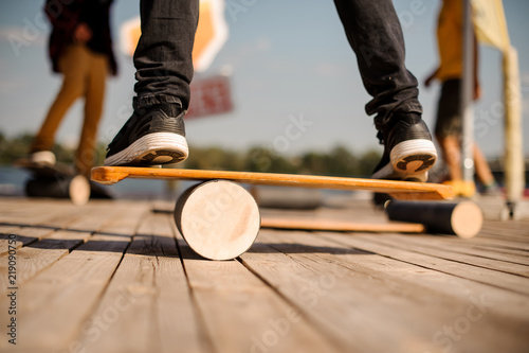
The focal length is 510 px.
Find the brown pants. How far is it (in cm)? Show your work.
Position in the image: (73, 88)
Opposite edges: (75, 169), (87, 48)
Span in pixels = √((87 - 75)² + (169 - 48)²) = 122 px
True span ≈ 66.1 cm
Depth = focal length · true span / span in pixels = 510 · 66.1 / 122 = 276.3 cm
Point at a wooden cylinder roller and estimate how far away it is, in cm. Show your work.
Position in the image: (439, 216)
Opposite edges: (386, 209), (482, 222)
Span in pixels = √((482 - 386)² + (222 - 209)²) = 97 px
True span ≈ 33.4 cm
Depth = focal length · true span / span in pixels = 510 · 33.4 / 97 = 175.6 cm
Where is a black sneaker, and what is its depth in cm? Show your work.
Position in the image: (150, 138)
Opposite edges: (105, 158), (183, 123)
Span in pixels = √((183 - 105)² + (158 - 123)²) = 85 px
True span ≈ 17.8 cm
Depth = focal length · true span / span in pixels = 510 · 17.8 / 85 = 106.8 cm
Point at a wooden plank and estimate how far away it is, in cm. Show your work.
Position in the image: (278, 179)
Opposite edges: (94, 170), (450, 192)
Span in pixels = √((450 - 94)² + (192 - 170)²) = 357 px
True span ≈ 79.6 cm
Depth = focal length · true span / span in pixels = 510 · 79.6 / 357 = 113.7 cm
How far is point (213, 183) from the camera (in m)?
1.051
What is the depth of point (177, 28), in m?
1.072
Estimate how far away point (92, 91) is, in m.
2.848
